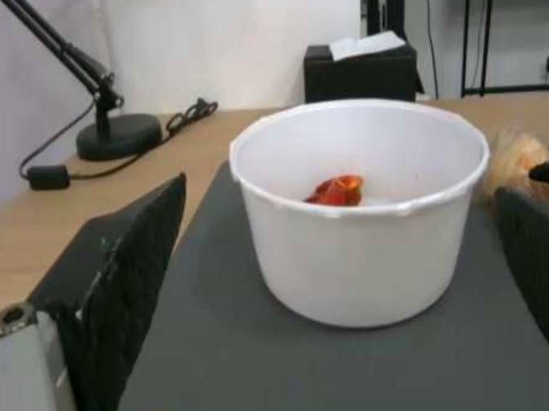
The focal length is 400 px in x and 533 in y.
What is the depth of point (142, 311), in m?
0.10
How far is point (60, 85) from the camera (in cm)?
83.7
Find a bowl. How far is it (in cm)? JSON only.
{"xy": [360, 210], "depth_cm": 25.8}
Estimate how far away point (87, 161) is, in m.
0.67
